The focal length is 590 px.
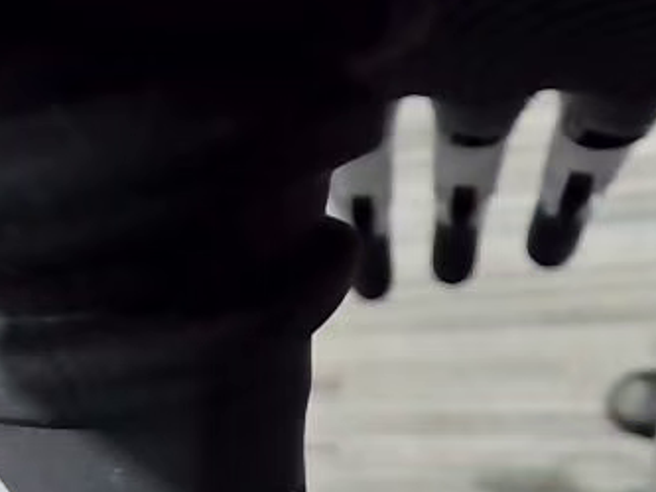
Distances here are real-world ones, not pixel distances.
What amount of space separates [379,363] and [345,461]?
11.9 centimetres

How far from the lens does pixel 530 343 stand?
58.5 cm

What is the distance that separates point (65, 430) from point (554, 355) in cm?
57.7

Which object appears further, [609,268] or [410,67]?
[609,268]

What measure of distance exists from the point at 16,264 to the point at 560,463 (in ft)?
1.96

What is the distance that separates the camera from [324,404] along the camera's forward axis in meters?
0.66

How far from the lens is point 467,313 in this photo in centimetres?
61.6

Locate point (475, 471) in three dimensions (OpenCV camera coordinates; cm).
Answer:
(15.3, 23.6, 58.6)

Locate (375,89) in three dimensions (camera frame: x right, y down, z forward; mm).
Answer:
(5, -17, 68)

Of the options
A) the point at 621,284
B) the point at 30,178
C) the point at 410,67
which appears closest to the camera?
the point at 30,178

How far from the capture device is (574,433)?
55.3 centimetres

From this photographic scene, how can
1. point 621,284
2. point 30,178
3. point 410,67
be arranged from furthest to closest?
point 621,284, point 410,67, point 30,178

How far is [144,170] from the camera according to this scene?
0.06 meters

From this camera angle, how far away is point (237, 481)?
2.97 inches

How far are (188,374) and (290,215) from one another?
20mm

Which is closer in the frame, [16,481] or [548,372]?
[16,481]

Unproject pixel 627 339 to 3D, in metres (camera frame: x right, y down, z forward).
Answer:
(0.294, 0.089, 0.548)

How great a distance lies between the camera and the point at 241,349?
0.220ft

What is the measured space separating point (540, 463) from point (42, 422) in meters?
0.59

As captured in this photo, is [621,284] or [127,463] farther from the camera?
[621,284]

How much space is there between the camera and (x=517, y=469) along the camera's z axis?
0.57 metres

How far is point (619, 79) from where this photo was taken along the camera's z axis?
94mm
